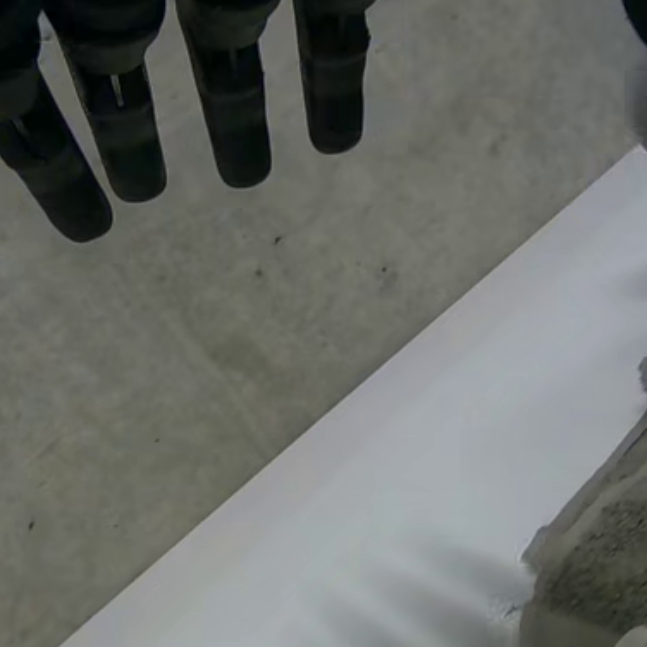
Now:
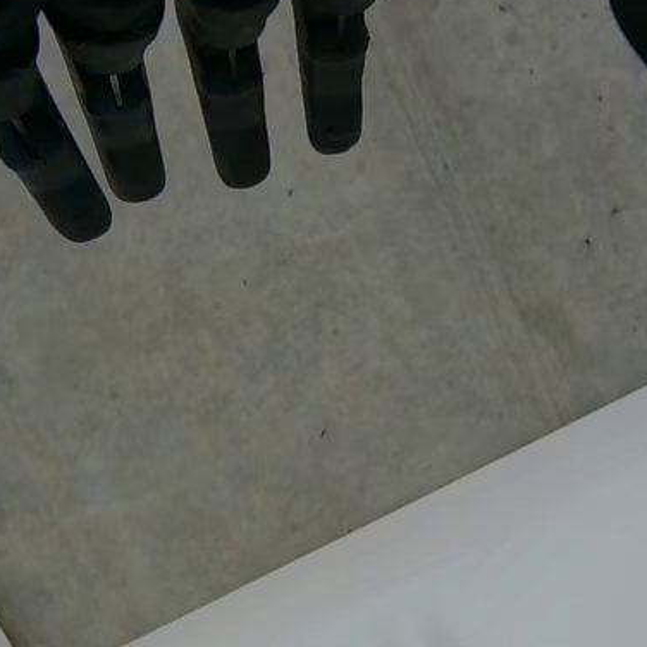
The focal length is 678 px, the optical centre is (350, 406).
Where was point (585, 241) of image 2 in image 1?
[257, 273]
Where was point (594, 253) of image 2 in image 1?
[268, 282]
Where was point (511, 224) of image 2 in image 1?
[180, 269]
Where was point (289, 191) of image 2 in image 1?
out of view
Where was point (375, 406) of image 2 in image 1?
[83, 482]
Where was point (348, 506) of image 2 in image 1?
[80, 593]
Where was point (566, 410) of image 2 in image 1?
[280, 436]
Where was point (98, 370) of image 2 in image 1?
out of view
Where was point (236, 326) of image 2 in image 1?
out of view
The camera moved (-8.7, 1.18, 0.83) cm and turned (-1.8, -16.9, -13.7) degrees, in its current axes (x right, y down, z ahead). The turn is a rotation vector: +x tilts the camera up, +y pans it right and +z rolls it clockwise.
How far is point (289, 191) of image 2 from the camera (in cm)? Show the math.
In image 1: out of view, so can't triangulate
Depth by eye ≈ 62.0 cm
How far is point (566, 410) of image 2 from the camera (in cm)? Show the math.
In image 1: (280, 436)
Lens distortion: small
Corrected for the turn = (280, 436) rotated by (1.8, 16.9, 13.7) degrees = (477, 421)
Parallax in x = 477 - 566 = -89 px
Pixels from centre = 477 - 350 = 127 px
Depth = (focal length · move right - pixels from centre · move ahead) / parallax = (678 · (-8.7) - 127 · 0.83) / (-89) = (-5898.6 - 105.41) / (-89) = -6004.01 / (-89) = 67.5 cm
